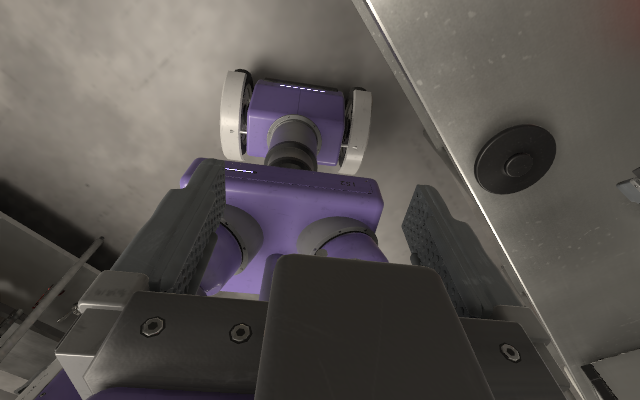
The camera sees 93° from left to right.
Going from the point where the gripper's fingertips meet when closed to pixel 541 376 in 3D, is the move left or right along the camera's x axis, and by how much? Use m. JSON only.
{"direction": "right", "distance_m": 0.048}

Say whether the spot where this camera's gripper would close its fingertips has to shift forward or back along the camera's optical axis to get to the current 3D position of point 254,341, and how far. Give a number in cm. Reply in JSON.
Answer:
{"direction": "back", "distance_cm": 9.5}

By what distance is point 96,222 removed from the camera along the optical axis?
69.30 inches

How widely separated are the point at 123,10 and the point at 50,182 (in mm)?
1010

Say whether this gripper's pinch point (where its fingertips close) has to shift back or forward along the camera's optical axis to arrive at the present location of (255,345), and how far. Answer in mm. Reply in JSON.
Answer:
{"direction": "back", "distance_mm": 95}

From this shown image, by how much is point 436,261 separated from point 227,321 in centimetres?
8.9

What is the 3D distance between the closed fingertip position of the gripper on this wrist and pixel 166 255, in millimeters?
83

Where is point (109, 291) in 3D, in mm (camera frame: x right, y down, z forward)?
(-53, 23, 77)

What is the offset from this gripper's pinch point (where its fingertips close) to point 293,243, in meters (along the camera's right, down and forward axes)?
(-0.053, 0.090, 0.460)

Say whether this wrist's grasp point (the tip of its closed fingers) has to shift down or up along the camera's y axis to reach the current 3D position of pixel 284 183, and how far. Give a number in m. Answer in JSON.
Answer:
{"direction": "up", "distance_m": 0.028}

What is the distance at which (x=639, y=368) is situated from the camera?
3.103 ft

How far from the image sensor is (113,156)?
1.53 m

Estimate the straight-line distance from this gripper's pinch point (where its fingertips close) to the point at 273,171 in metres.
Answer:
0.45

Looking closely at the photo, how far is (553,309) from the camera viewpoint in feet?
2.89

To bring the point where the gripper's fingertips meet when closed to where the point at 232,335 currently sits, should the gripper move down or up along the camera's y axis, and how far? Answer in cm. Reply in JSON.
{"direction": "down", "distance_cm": 3.1}

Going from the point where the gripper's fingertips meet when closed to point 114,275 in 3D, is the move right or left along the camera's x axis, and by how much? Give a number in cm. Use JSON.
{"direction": "left", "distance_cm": 5.4}

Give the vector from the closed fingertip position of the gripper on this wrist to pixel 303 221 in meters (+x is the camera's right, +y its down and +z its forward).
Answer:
(-0.031, 0.044, 0.428)

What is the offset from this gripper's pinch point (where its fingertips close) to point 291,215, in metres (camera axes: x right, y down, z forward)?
(-0.054, 0.032, 0.420)

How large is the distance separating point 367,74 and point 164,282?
54.75 inches

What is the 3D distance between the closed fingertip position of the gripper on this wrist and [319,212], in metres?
0.42
